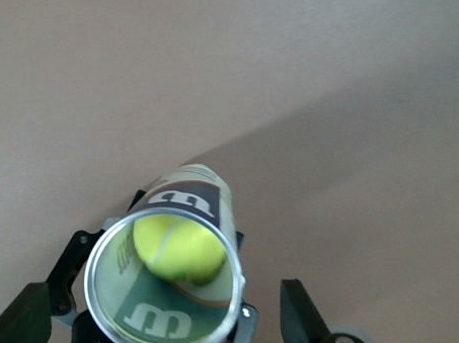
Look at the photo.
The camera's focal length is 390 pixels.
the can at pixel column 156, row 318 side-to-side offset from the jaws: Left: 1.0 centimetres
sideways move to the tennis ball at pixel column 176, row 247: Right: 0.2 centimetres
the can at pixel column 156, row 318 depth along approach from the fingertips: 6.2 centimetres
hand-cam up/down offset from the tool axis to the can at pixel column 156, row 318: Down: 5.0 centimetres
